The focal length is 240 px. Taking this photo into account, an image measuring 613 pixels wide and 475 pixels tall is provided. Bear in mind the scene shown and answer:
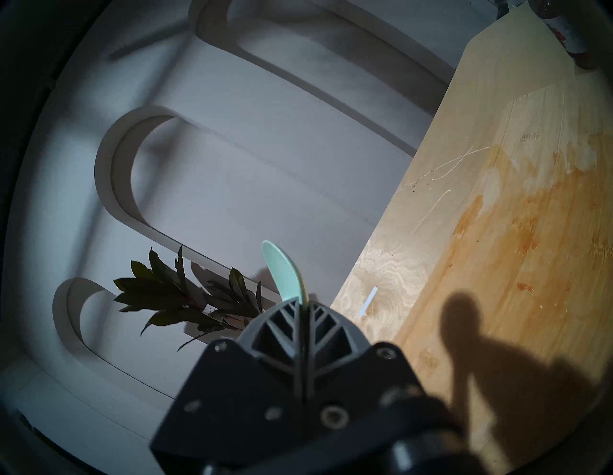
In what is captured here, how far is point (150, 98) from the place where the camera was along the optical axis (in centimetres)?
131.8

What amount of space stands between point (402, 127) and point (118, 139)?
2073 millimetres

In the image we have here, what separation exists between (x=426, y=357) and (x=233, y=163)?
5.455 feet

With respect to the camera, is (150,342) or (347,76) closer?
(347,76)

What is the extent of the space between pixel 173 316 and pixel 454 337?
1.45 m

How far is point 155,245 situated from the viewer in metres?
1.43

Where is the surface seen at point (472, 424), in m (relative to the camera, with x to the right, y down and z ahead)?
(0.091, 0.100, 0.098)

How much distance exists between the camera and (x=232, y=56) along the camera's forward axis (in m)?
1.33

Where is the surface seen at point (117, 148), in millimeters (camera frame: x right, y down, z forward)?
(-1368, -662, 1505)

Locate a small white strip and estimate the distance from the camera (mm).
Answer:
(368, 302), 300 mm

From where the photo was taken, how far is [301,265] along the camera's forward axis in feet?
5.64

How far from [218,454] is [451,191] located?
293 millimetres

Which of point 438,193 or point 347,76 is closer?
point 438,193

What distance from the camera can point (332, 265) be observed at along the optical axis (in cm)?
173.3

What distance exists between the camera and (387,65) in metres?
1.58

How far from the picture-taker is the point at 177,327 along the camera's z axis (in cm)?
151.2

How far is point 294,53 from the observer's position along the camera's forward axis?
1531mm

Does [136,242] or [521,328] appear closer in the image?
[521,328]
